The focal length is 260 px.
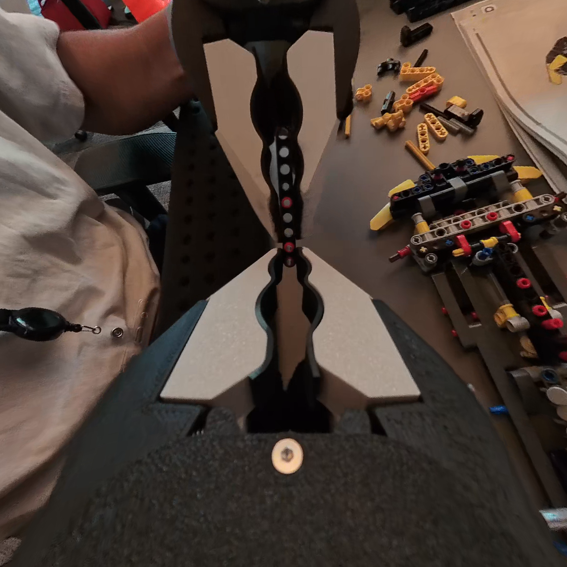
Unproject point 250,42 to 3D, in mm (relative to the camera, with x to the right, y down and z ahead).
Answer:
(-18, -134, 142)

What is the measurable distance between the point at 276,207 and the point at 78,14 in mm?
591

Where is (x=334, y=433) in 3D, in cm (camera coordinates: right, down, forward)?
(1.1, 3.3, 5.8)

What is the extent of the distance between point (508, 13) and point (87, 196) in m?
0.465

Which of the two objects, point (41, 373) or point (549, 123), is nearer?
point (549, 123)

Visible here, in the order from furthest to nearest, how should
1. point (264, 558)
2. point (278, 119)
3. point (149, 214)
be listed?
point (149, 214) → point (278, 119) → point (264, 558)

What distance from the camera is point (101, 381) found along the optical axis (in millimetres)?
239

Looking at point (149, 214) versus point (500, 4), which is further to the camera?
point (149, 214)

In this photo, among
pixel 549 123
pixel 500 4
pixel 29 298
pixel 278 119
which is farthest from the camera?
pixel 500 4

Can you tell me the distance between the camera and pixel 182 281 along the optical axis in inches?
9.04

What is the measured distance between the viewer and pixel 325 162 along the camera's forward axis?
13.6 cm

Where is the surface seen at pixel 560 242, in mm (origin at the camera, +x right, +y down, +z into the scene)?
(191, -28, 171)

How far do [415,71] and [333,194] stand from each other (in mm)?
150

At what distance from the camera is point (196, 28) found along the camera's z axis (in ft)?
0.411

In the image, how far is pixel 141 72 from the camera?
0.277 metres

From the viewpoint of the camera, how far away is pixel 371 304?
0.092 meters

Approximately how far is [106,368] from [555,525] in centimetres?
31.7

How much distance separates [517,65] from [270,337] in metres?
0.328

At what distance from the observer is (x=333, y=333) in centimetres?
8.1

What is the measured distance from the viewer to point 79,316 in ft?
0.822

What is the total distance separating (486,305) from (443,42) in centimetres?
27.5

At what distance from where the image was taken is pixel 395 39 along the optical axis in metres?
0.275

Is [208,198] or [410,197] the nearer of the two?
[410,197]
